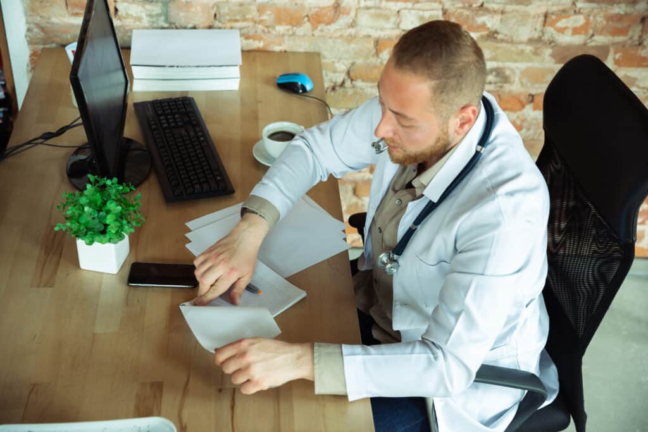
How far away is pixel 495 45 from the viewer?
219cm

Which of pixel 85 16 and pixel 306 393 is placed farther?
pixel 85 16

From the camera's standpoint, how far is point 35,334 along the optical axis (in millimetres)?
1180

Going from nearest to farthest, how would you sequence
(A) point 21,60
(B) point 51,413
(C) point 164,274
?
(B) point 51,413
(C) point 164,274
(A) point 21,60

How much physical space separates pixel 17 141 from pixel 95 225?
58 centimetres

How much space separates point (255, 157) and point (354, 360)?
28.1 inches

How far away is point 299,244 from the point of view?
1457 mm

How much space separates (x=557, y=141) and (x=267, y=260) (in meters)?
0.71

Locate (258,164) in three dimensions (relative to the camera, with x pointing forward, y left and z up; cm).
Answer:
(169, 17, 14)

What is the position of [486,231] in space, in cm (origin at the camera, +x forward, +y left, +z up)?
(118, -30, -3)

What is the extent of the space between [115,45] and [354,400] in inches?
42.6

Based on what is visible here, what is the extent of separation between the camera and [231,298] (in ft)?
4.24

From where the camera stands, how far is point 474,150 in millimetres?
1298

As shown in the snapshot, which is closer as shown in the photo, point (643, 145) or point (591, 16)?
point (643, 145)

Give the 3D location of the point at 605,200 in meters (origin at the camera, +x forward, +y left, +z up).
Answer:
(1.28, -0.56, 0.03)

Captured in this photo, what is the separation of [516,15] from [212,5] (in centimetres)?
99

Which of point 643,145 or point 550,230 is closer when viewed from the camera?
point 643,145

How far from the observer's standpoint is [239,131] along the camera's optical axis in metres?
1.80

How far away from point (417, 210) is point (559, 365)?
49 cm

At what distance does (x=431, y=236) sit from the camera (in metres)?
1.29

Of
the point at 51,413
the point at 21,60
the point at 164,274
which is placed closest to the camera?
the point at 51,413

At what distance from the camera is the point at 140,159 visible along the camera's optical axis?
1640 mm

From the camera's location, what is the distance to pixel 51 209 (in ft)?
4.82
